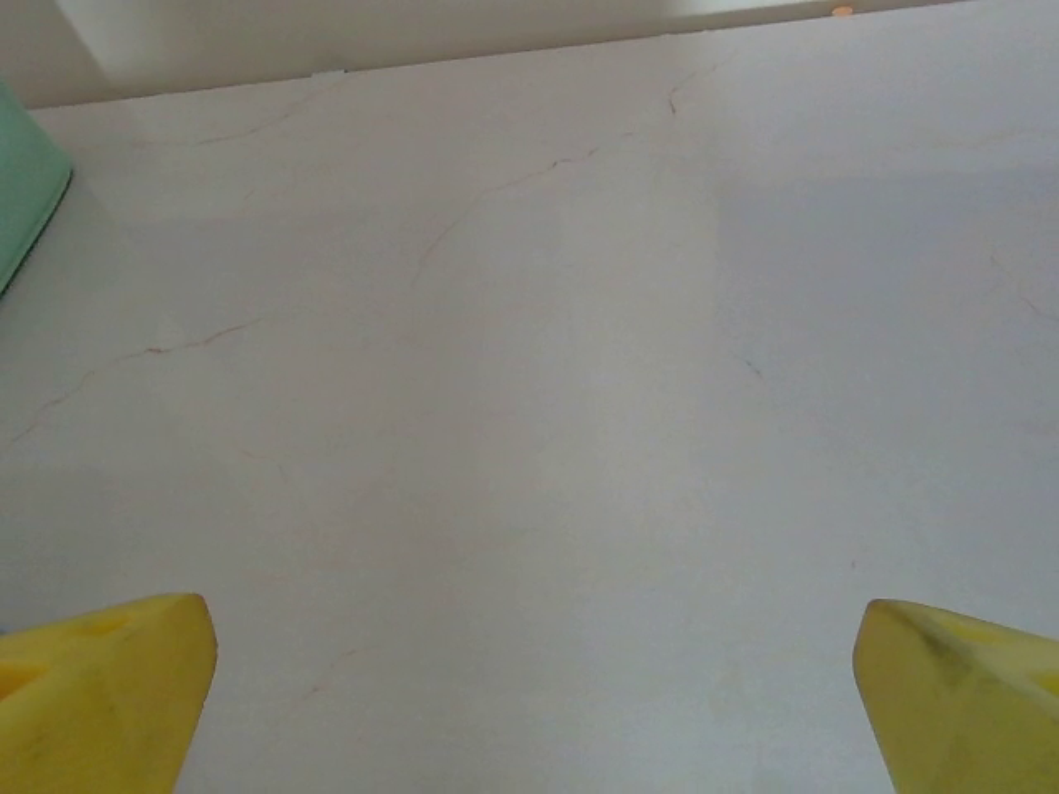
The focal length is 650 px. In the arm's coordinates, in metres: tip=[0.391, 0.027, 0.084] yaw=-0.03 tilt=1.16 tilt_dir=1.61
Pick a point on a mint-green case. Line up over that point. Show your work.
Mint-green case: pixel (35, 166)
Going straight down, the gripper lands at: (579, 738)
Offset right in the image ≈ -0.267 m
Offset up in the image ≈ 0.266 m
Image right, in the arm's axes = (cos(yaw), sin(yaw)) = (cos(-0.03), sin(-0.03)) = (1.000, -0.030)
Image up, in the arm's axes = (-sin(yaw), cos(yaw)) = (0.030, 1.000)
Move = offset right * image right + offset up * image up = -0.267 * (1.000, -0.030) + 0.266 * (0.030, 1.000) = (-0.259, 0.274) m
New position = tip + move = (0.391, 0.027) + (-0.259, 0.274) = (0.132, 0.301) m
Distance to move = sqrt((-0.259)^2 + 0.274^2) = 0.377 m
Already lined up (within 0.02 m)? 0.377 >= 0.02, so no
